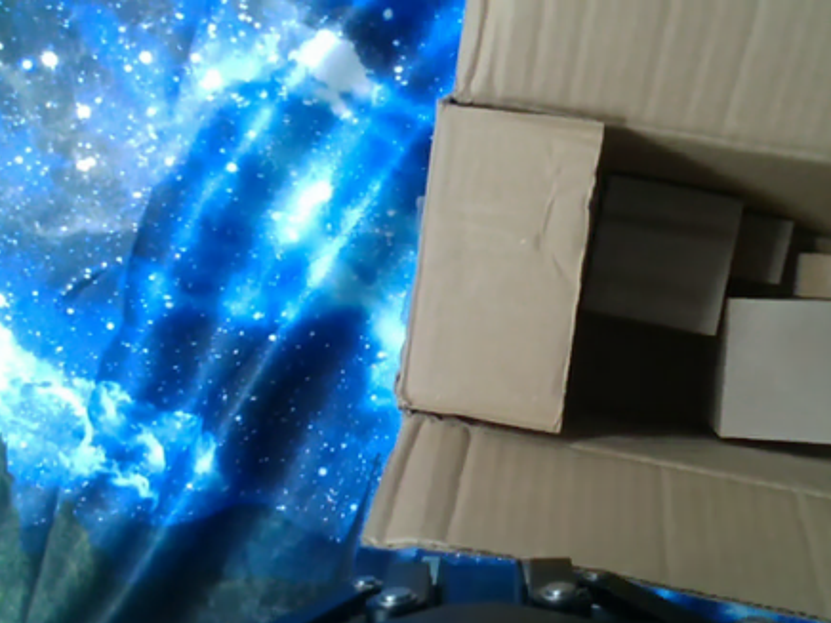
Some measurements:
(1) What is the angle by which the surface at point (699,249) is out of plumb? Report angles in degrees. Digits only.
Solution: 89
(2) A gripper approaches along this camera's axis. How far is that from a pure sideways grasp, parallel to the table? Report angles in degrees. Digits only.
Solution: 81
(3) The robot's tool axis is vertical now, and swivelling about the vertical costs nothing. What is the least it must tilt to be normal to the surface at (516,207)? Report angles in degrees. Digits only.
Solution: 5
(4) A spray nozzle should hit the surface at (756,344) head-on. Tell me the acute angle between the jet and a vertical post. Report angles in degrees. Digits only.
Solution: 6
